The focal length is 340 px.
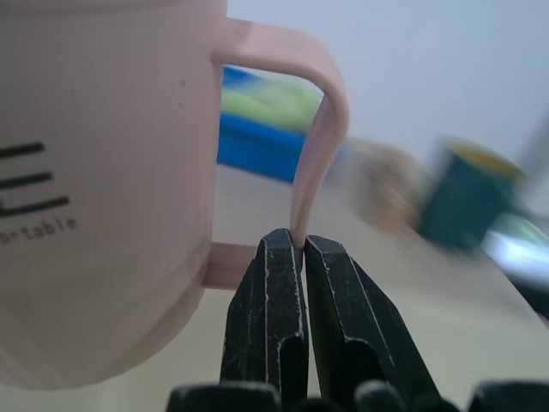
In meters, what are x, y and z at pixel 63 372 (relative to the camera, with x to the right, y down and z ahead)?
(-0.054, 0.044, 0.087)

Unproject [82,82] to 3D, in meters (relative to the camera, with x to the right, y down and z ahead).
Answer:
(-0.037, -0.024, 0.066)

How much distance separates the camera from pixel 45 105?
64 mm

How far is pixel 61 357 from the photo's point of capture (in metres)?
0.083

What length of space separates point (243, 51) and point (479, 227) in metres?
0.362

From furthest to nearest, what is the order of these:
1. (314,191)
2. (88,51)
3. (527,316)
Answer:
(527,316) > (314,191) > (88,51)

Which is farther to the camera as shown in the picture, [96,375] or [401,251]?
[401,251]

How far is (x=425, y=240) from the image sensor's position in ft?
1.244

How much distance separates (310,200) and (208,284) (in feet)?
0.152

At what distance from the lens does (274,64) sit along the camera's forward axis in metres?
0.068

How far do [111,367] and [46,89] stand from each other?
0.238ft

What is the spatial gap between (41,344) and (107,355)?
16 mm

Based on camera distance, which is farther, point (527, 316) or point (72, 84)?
point (527, 316)

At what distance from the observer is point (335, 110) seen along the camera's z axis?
0.072 meters

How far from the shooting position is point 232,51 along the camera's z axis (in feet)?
0.227

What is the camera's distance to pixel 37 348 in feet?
0.260

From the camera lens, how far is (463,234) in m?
0.358
